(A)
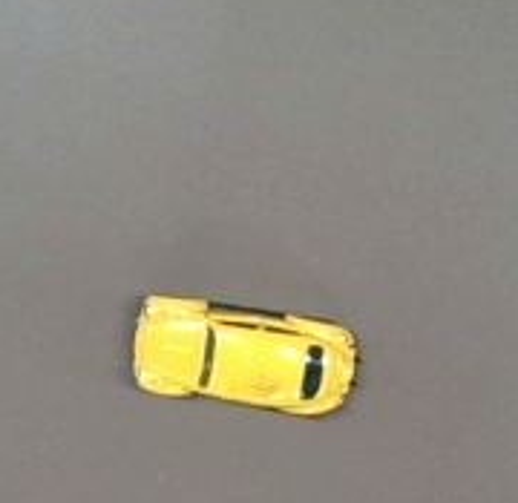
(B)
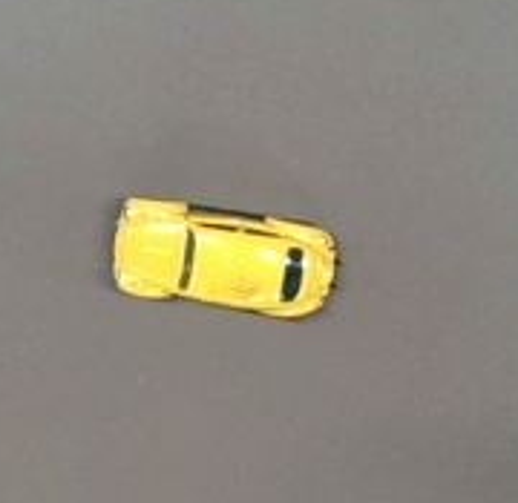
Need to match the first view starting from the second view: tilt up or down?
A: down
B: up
B

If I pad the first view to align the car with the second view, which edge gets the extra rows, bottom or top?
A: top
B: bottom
B

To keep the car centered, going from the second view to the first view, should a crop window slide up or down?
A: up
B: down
B

